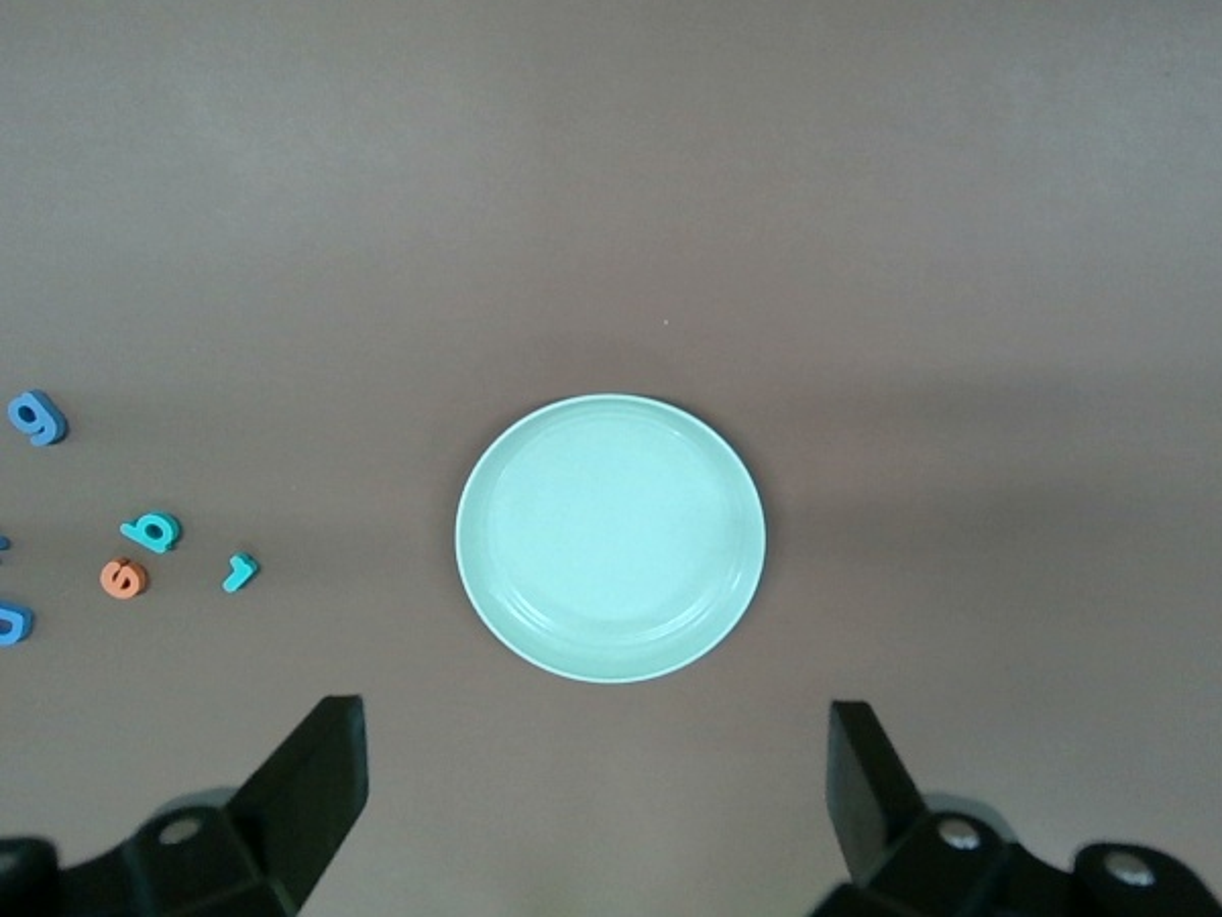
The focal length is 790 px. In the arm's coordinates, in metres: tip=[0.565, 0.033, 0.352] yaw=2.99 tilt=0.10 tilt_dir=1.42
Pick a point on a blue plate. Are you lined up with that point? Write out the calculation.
Blue plate: pixel (607, 518)
Spot straight below the gripper: (633, 410)
Gap right in the picture ~ -0.018 m
Gap up in the picture ~ -0.075 m
Picture right, in the arm's axes = (cos(yaw), sin(yaw)) = (cos(2.99), sin(2.99)) = (-0.989, 0.151)
Picture up, in the arm's axes = (-sin(yaw), cos(yaw)) = (-0.151, -0.989)
Move = gap right * picture right + gap up * picture up = -0.018 * (-0.989, 0.151) + (-0.075) * (-0.151, -0.989) = (0.029, 0.071) m
New position = tip + move = (0.565, 0.033) + (0.029, 0.071) = (0.594, 0.104) m
Length of the move = sqrt(0.029**2 + 0.071**2) = 0.077 m
Lined up (within 0.02 m)? 0.077 >= 0.02, so no
